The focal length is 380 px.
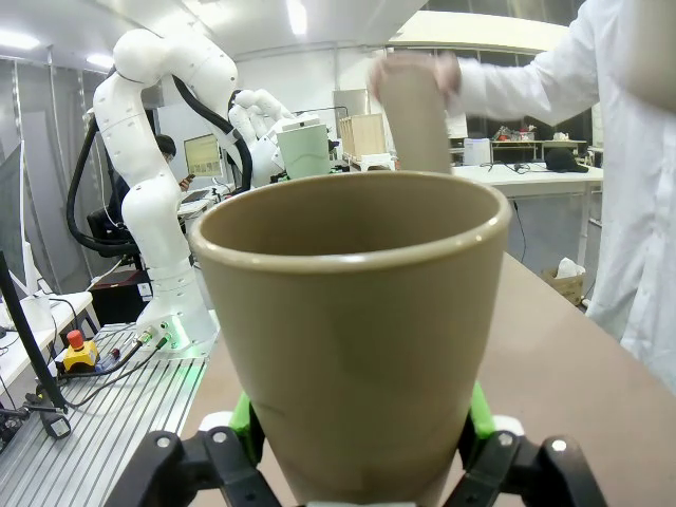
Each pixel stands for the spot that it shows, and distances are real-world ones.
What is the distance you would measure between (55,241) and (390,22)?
16.640 feet

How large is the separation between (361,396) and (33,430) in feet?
2.852

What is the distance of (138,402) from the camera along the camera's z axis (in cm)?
66.5

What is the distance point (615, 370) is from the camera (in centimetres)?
39.1

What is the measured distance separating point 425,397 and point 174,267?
805 millimetres

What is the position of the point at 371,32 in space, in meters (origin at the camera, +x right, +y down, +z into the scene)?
(0.482, -3.497, 4.906)

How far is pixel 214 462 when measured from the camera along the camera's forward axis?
8.8 centimetres

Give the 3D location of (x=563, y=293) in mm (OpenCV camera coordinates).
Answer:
(1415, 169, 2099)

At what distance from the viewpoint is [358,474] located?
0.306ft

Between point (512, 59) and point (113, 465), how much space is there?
7646mm

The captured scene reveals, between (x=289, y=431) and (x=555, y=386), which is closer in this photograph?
(x=289, y=431)

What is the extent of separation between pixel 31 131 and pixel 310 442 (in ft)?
14.550

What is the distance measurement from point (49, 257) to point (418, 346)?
435.4 centimetres

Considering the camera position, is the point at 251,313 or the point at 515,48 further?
the point at 515,48

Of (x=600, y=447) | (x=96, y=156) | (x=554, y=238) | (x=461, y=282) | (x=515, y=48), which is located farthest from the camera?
(x=515, y=48)

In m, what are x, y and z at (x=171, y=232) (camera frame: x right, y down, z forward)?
(-0.352, -0.070, 0.743)

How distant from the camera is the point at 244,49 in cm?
496.8

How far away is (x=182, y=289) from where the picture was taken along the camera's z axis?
2.675ft

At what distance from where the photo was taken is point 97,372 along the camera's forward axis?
73.5 centimetres

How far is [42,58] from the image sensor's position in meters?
2.782

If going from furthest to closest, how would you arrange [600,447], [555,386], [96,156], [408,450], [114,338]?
[96,156] > [114,338] > [555,386] > [600,447] > [408,450]

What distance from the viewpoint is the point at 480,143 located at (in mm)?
4590
